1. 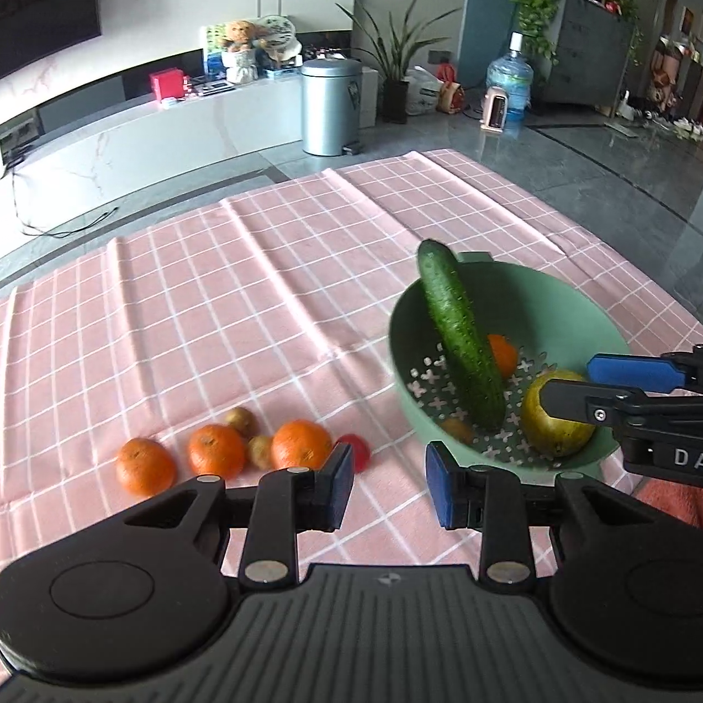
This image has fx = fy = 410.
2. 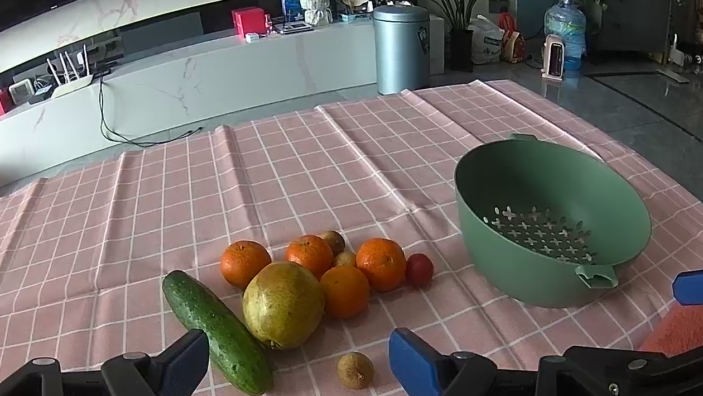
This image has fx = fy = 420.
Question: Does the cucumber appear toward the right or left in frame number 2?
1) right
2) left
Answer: 2) left

